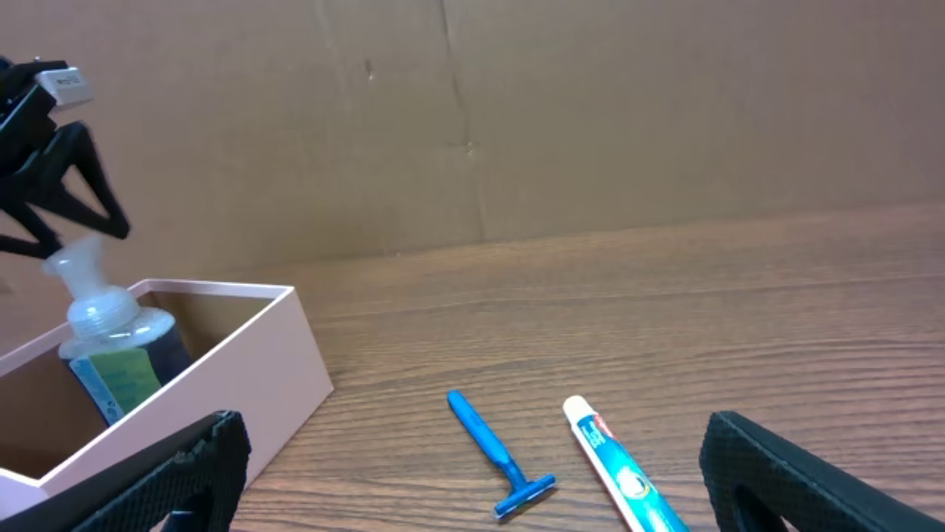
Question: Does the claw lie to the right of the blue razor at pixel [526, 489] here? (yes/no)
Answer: no

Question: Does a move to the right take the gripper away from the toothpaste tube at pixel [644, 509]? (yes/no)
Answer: no

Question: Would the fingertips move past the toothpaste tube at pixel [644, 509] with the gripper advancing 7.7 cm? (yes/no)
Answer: no

